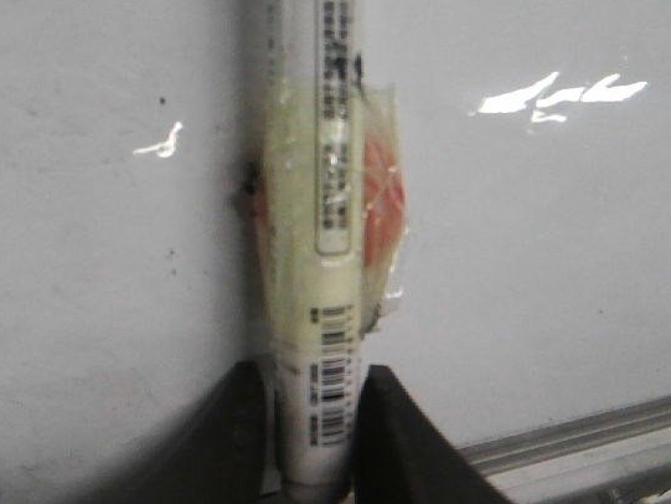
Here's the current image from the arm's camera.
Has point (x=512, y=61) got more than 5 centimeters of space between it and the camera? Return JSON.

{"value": true}

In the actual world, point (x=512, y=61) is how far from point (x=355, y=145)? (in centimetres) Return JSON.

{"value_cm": 5}

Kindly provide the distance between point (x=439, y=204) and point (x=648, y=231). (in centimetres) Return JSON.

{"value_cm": 6}

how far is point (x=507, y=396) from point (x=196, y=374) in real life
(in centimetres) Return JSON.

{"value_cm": 7}

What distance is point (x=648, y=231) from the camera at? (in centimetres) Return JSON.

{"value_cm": 14}

